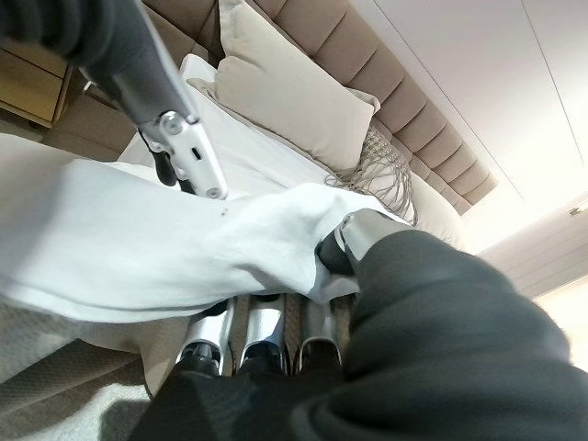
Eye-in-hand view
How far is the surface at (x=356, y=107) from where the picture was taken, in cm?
106.9 centimetres
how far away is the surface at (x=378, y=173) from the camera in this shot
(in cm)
109.8 centimetres
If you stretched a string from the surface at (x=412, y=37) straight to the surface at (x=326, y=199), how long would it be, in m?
1.504 metres
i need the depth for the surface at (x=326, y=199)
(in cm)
8.9 centimetres
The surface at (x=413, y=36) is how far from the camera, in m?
1.236 metres
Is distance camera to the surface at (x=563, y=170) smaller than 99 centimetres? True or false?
False
